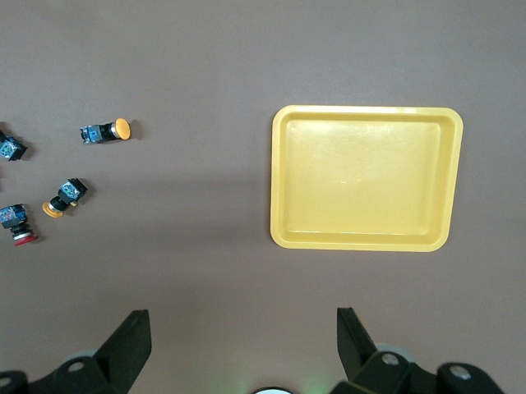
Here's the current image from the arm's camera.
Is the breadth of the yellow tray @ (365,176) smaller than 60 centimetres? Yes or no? Yes
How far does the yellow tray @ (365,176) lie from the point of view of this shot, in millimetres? 600 millimetres
